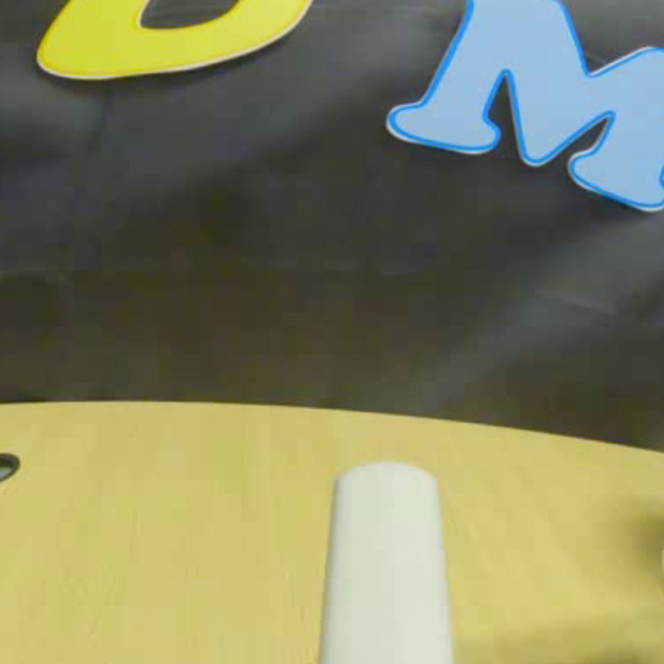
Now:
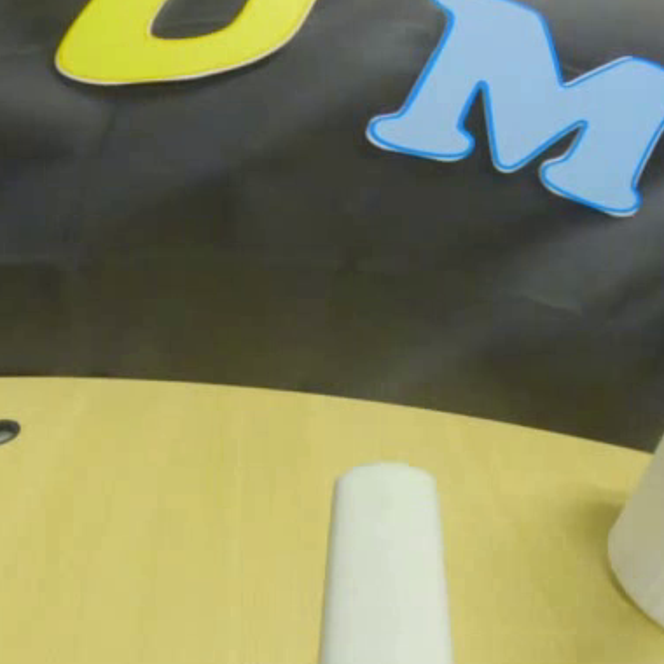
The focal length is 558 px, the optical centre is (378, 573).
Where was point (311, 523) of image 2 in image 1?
hidden
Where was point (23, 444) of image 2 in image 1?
[26, 476]
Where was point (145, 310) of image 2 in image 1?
[152, 322]
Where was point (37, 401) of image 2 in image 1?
[39, 427]
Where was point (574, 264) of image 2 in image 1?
[605, 263]
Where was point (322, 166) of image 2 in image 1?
[336, 163]
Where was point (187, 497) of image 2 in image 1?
[218, 530]
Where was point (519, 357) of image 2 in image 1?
[549, 362]
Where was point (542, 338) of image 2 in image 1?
[571, 341]
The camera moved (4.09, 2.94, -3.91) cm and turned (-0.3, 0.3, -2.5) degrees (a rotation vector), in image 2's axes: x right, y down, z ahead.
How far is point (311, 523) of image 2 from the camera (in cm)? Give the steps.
In image 1: hidden, so can't triangulate
Estimated depth ≈ 47.9 cm
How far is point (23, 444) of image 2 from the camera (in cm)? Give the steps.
In image 1: (26, 476)
Lens distortion: too large to triangulate
Estimated depth ≈ 47.8 cm
